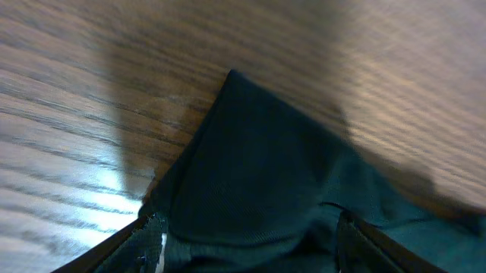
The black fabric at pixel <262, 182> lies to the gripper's right.
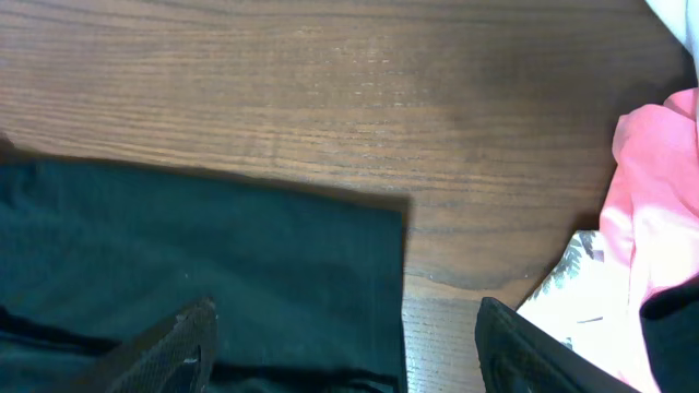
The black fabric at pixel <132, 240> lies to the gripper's left.
